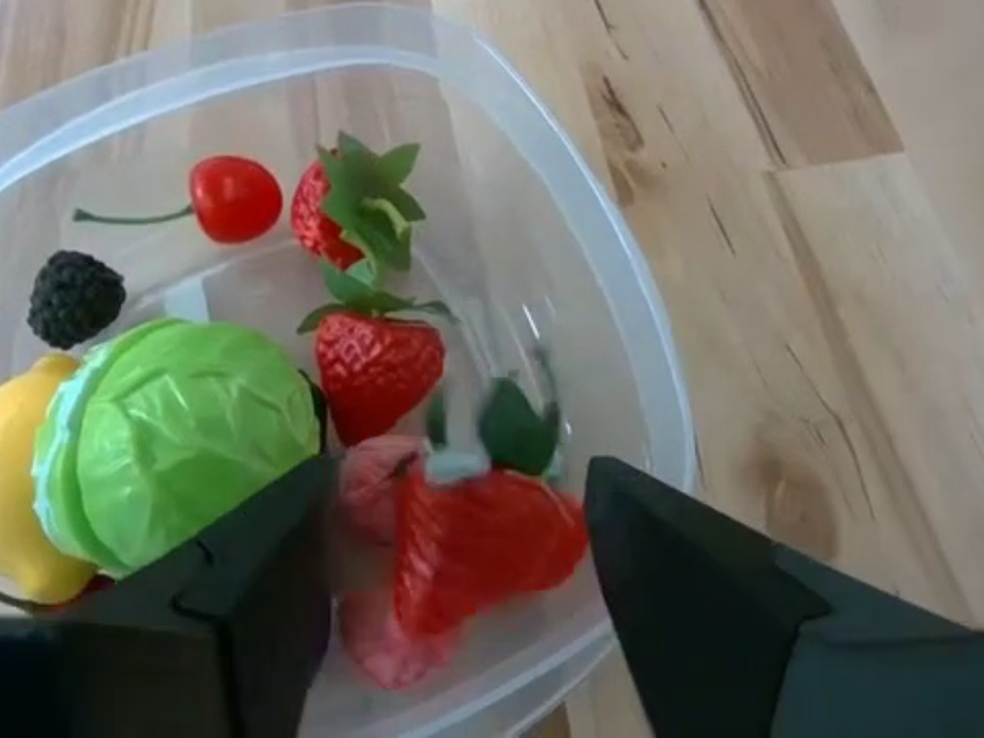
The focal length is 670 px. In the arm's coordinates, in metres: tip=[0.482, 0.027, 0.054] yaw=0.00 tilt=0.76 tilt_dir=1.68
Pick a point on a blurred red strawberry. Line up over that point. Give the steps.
Blurred red strawberry: pixel (484, 544)
Going straight down, the gripper lands at: (478, 510)
Error right in the image ~ 0.001 m
Error up in the image ~ -0.005 m
Image right, in the arm's axes = (cos(yaw), sin(yaw)) = (cos(0.00), sin(0.00)) = (1.000, 0.000)
Image up, in the arm's axes = (-sin(yaw), cos(yaw)) = (0.000, 1.000)
Move = error right * image right + error up * image up = 0.001 * (1.000, 0.000) + (-0.005) * (0.000, 1.000) = (0.001, -0.005) m
New position = tip + move = (0.482, 0.027) + (0.001, -0.005) = (0.483, 0.022) m
Length of the move = sqrt(0.001**2 + (-0.005)**2) = 0.005 m
Lined up already (within 0.02 m)? 0.005 < 0.02, so yes
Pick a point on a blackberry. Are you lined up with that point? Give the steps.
Blackberry: pixel (72, 298)
Going straight down, the gripper lands at: (478, 510)
Error right in the image ~ -0.106 m
Error up in the image ~ 0.063 m
Image right, in the arm's axes = (cos(yaw), sin(yaw)) = (cos(0.00), sin(0.00)) = (1.000, 0.000)
Image up, in the arm's axes = (-sin(yaw), cos(yaw)) = (0.000, 1.000)
Move = error right * image right + error up * image up = -0.106 * (1.000, 0.000) + 0.063 * (0.000, 1.000) = (-0.106, 0.063) m
New position = tip + move = (0.482, 0.027) + (-0.106, 0.063) = (0.376, 0.090) m
Length of the move = sqrt((-0.106)**2 + 0.063**2) = 0.123 m
Lined up (within 0.02 m)? 0.123 >= 0.02, so no
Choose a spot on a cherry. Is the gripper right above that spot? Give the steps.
Cherry: pixel (236, 195)
Going straight down, the gripper lands at: (478, 510)
Error right in the image ~ -0.063 m
Error up in the image ~ 0.092 m
Image right, in the arm's axes = (cos(yaw), sin(yaw)) = (cos(0.00), sin(0.00)) = (1.000, 0.000)
Image up, in the arm's axes = (-sin(yaw), cos(yaw)) = (0.000, 1.000)
Move = error right * image right + error up * image up = -0.063 * (1.000, 0.000) + 0.092 * (0.000, 1.000) = (-0.063, 0.092) m
New position = tip + move = (0.482, 0.027) + (-0.063, 0.092) = (0.419, 0.119) m
Length of the move = sqrt((-0.063)**2 + 0.092**2) = 0.112 m
Lined up (within 0.02 m)? 0.112 >= 0.02, so no
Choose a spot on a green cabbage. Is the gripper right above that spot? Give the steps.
Green cabbage: pixel (175, 443)
Going straight down, the gripper lands at: (478, 510)
Error right in the image ~ -0.052 m
Error up in the image ~ 0.009 m
Image right, in the arm's axes = (cos(yaw), sin(yaw)) = (cos(0.00), sin(0.00)) = (1.000, 0.000)
Image up, in the arm's axes = (-sin(yaw), cos(yaw)) = (0.000, 1.000)
Move = error right * image right + error up * image up = -0.052 * (1.000, 0.000) + 0.009 * (0.000, 1.000) = (-0.052, 0.009) m
New position = tip + move = (0.482, 0.027) + (-0.052, 0.009) = (0.430, 0.036) m
Length of the move = sqrt((-0.052)**2 + 0.009**2) = 0.053 m
Lined up (within 0.02 m)? 0.053 >= 0.02, so no
